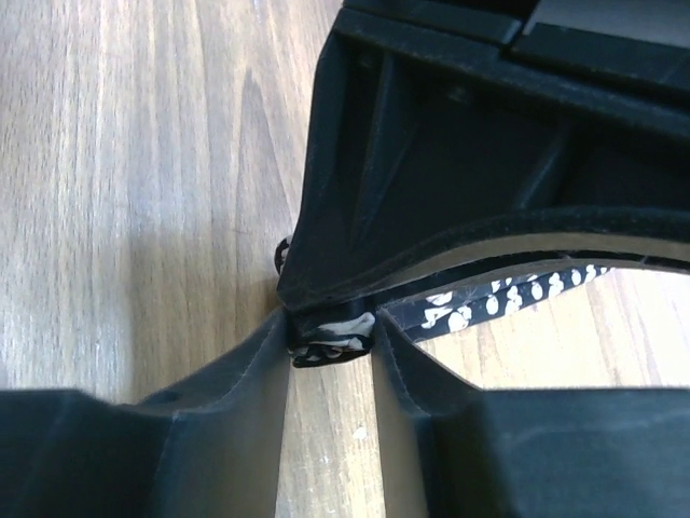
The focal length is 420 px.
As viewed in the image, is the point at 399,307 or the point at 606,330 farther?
the point at 606,330

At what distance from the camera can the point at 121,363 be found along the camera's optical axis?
5.64 inches

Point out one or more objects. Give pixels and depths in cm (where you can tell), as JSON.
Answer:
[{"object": "strip", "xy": [507, 297], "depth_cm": 25.4}, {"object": "tie", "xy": [332, 337]}]

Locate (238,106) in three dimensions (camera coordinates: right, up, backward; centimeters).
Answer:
(-5.2, 7.4, -20.1)

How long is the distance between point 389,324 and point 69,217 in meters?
0.118

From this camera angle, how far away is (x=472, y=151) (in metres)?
0.084

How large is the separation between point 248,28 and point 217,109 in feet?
0.190

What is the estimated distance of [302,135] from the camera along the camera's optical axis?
218 millimetres

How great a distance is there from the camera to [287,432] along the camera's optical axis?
0.169 metres

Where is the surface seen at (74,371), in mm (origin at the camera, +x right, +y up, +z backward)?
(-88, -36, -135)

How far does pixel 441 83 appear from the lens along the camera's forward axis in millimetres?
89

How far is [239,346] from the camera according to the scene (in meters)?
0.106

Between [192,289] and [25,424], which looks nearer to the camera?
[25,424]

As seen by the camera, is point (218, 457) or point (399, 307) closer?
point (218, 457)

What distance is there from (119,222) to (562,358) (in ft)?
0.924

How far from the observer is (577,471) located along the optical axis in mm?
30

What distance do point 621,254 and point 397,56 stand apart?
2.28 inches

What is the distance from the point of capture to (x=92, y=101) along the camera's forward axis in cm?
16.3
